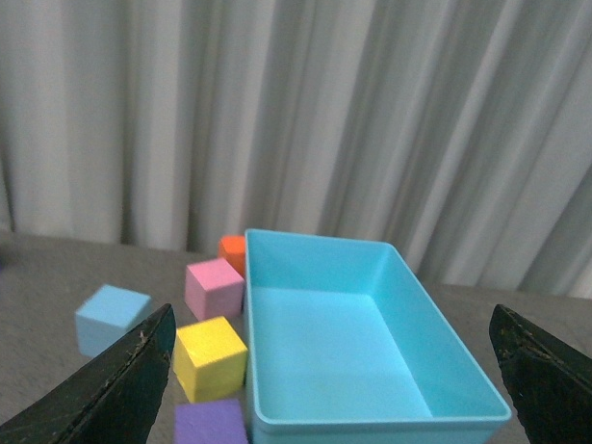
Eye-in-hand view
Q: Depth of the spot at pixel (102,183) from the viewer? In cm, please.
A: Seen from the camera, the spot at pixel (102,183) lies at a depth of 61.0 cm.
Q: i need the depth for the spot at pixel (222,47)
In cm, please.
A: The range from the camera to the spot at pixel (222,47) is 58.6 cm.
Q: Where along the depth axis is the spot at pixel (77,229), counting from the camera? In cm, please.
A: The spot at pixel (77,229) is at a depth of 64.0 cm.
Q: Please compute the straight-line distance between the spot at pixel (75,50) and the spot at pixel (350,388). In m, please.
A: Straight-line distance, the spot at pixel (75,50) to the spot at pixel (350,388): 0.566 m.
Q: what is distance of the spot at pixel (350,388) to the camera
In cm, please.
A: Seen from the camera, the spot at pixel (350,388) lies at a depth of 46.2 cm.
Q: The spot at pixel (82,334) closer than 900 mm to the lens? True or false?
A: True.
